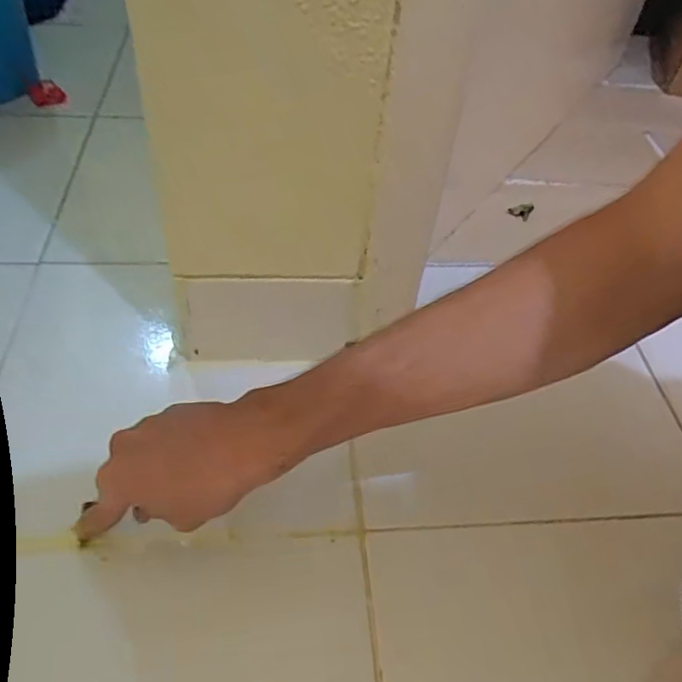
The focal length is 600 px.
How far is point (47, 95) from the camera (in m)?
0.824
